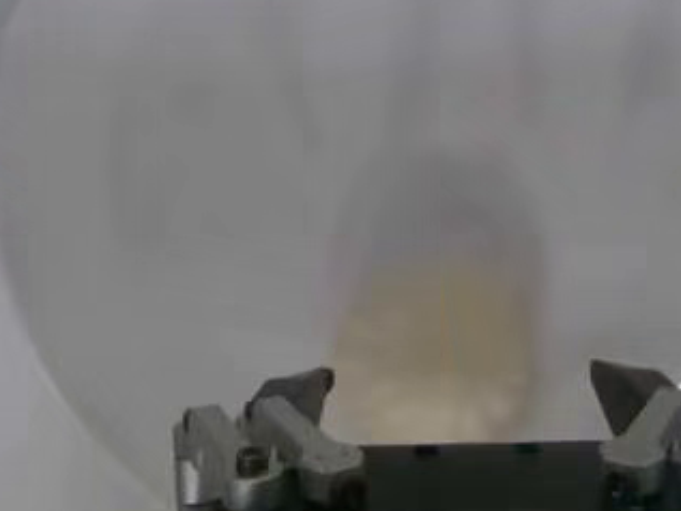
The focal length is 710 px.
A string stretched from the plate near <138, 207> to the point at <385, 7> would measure 12.6cm.
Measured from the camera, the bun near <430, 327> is 29.2cm away.
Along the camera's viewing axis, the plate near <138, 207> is 29.3cm out.
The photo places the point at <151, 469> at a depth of 29.9cm.
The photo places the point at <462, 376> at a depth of 29.2cm.
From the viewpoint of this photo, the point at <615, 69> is 28.2cm away.
